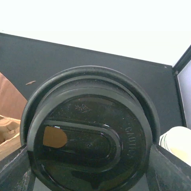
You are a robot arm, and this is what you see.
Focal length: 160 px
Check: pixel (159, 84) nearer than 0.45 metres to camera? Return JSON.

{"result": false}

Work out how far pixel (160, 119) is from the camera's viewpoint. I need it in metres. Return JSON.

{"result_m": 0.580}

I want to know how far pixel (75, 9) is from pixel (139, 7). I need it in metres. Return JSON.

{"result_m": 0.240}

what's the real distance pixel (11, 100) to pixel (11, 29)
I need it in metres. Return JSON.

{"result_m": 0.634}

